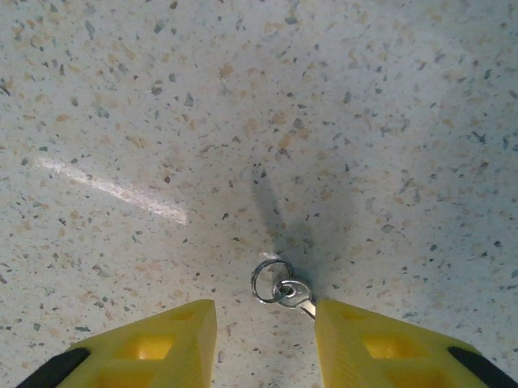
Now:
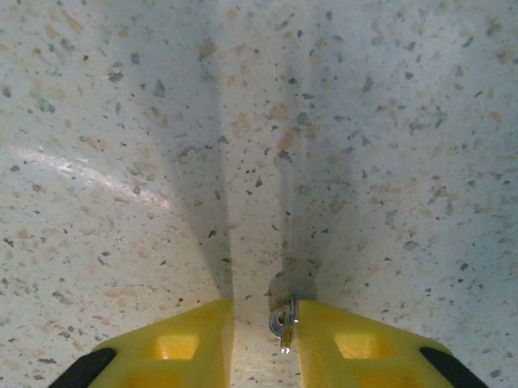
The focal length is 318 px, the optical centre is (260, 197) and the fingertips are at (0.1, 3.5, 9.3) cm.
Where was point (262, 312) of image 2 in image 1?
[266, 286]
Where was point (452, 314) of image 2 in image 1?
[427, 290]
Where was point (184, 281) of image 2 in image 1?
[201, 257]
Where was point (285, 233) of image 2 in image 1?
[284, 216]
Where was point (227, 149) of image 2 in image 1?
[239, 147]
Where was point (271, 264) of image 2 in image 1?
[273, 243]
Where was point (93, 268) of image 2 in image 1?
[127, 245]
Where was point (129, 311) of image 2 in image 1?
[154, 284]
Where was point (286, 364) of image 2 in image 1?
[286, 336]
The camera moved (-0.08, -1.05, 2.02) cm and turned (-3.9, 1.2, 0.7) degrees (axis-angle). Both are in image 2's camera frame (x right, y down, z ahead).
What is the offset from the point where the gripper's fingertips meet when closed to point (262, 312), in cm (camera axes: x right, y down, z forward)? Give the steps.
Match in image 1: (266, 286)
Lens distortion: small
Without the rotation = (266, 286) rotated by (3.9, -1.2, -0.7) degrees = (260, 263)
Disparity in y = 263 - 312 = -49 px
Pixels from centre = 263 - 197 = 66 px
Depth = (focal length * move down - pixels from centre * move ahead) / disparity = (318 * (-1.05) - 66 * 2.02) / (-49) = (-333.9 - 133.32) / (-49) = -467.22 / (-49) = 9.5 cm
Right of the camera = (x - centre x) * depth / focal length = (262 - 260) * 9.5 / 318 = 0.1 cm
Down from the camera = (y - centre y) * depth / focal length = (312 - 197) * 9.5 / 318 = 3.4 cm
From the fingertips = (right, down, depth) - fingertips = (0.1, 3.4, 9.5) - (0.1, 3.5, 9.3) = (0.0, -0.1, 0.2) cm
Is that point where the fingertips would close? yes
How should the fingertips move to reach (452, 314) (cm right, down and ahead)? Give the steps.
Match in image 1: (427, 290)
Lens distortion: small
Without the rotation = (427, 290) rotated by (3.9, -1.2, -0.7) degrees = (417, 264)
Disparity in y = 264 - 314 = -50 px
Pixels from centre = 264 - 197 = 67 px
Depth = (focal length * move down - pixels from centre * move ahead) / disparity = (318 * (-1.05) - 67 * 2.02) / (-50) = (-333.9 - 135.34) / (-50) = -469.24 / (-50) = 9.4 cm
Right of the camera = (x - centre x) * depth / focal length = (452 - 260) * 9.4 / 318 = 5.7 cm
Down from the camera = (y - centre y) * depth / focal length = (314 - 197) * 9.4 / 318 = 3.5 cm
From the fingertips = (right, down, depth) - fingertips = (5.7, 3.5, 9.4) - (0.1, 3.5, 9.3) = (5.6, 0.0, 0.1) cm
Is that point where the fingertips would close? no
